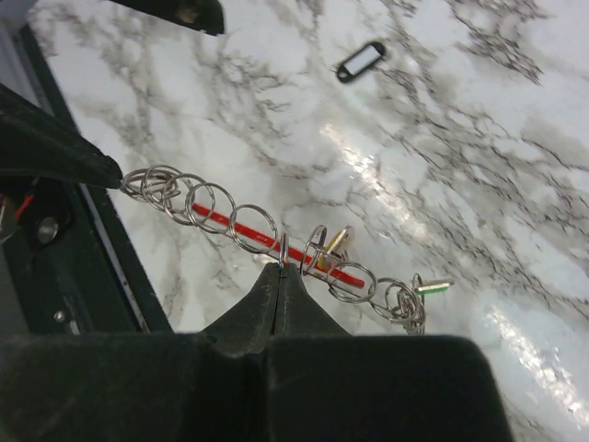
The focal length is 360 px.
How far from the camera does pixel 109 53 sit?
0.448m

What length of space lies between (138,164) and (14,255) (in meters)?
0.199

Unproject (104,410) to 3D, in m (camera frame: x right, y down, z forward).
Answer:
(-0.016, 0.016, 0.030)

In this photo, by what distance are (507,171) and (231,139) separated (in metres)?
0.247

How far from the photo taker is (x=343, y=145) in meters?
0.320

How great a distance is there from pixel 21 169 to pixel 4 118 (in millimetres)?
23

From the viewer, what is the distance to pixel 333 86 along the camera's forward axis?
1.098 feet

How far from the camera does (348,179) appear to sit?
313mm

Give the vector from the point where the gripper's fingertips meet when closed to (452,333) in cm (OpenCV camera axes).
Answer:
(12.0, 6.2, 11.5)

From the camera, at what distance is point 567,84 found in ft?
0.885

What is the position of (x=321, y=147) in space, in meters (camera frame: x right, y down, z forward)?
(0.022, -0.068, 0.327)

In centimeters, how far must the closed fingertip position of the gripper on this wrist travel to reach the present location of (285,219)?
17.8

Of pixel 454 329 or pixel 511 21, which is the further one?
pixel 511 21

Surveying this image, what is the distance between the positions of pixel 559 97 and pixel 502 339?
186mm

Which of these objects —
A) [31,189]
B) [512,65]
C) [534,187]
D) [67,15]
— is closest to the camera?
[534,187]

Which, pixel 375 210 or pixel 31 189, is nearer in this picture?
pixel 375 210

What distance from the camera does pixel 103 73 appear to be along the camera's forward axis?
44.4 centimetres

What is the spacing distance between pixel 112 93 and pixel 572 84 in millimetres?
463

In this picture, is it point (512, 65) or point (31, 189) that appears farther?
point (31, 189)

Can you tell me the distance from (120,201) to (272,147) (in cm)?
18.5

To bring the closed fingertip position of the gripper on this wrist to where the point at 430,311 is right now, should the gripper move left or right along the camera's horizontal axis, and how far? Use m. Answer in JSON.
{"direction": "right", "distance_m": 0.107}

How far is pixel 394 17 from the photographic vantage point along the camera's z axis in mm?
327

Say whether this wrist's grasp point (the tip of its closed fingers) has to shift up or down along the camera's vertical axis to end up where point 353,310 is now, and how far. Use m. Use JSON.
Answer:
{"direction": "down", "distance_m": 0.051}

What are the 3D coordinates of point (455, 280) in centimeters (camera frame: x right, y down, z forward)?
(11.9, 4.3, 27.0)

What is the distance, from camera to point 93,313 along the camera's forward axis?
1.238ft

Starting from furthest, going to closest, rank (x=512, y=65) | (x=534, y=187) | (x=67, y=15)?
(x=67, y=15) > (x=512, y=65) > (x=534, y=187)

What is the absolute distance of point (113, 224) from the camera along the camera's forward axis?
39.5cm
